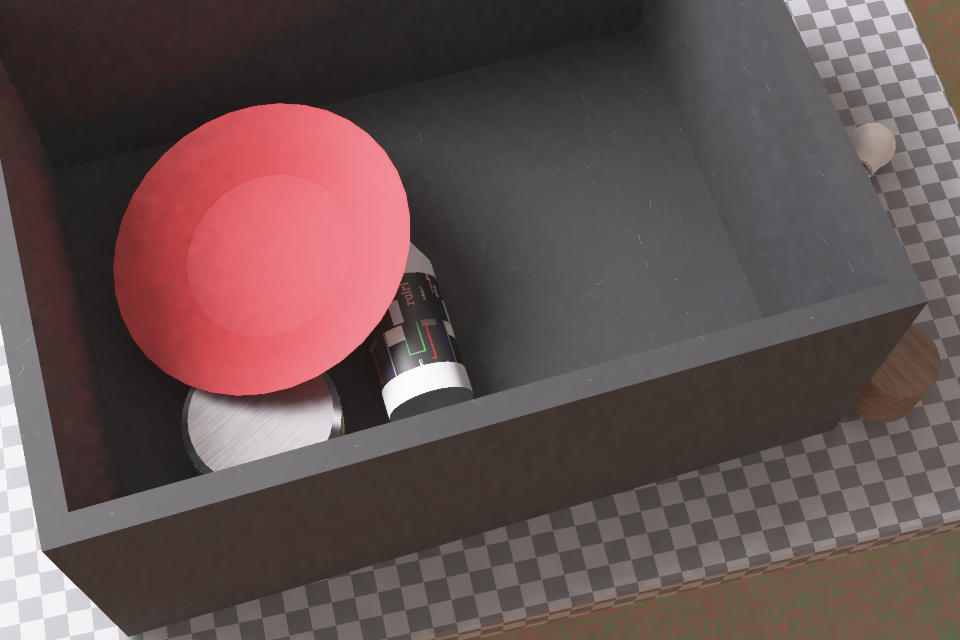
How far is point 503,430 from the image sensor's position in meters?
0.61

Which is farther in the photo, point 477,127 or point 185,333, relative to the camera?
point 477,127

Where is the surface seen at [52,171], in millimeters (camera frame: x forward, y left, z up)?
(821, 252, 87)

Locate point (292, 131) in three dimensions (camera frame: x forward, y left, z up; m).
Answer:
(0.781, 0.105, 0.106)

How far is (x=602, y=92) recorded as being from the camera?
2.853 feet

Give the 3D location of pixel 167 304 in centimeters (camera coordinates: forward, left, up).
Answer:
(76.7, 17.2, 0.9)

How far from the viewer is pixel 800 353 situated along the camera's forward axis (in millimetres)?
641

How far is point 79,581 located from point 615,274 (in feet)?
1.16

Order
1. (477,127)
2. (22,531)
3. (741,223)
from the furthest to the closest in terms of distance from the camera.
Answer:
(477,127) > (741,223) > (22,531)

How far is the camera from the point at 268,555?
26.50 inches

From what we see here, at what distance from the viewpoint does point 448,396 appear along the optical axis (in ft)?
2.46

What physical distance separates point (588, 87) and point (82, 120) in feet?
1.00

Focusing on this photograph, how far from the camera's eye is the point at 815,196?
2.256 feet

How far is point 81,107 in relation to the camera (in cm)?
79.1

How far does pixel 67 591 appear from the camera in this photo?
73.7 centimetres

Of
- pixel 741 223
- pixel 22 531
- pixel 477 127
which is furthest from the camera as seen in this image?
pixel 477 127

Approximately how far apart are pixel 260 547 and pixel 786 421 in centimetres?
28.3

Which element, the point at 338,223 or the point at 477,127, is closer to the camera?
the point at 338,223

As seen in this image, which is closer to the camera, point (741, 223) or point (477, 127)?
point (741, 223)

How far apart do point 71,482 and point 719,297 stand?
388 millimetres

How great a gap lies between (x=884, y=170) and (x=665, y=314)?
0.17m

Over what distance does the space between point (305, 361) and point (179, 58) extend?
0.621ft

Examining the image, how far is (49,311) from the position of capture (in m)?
0.67
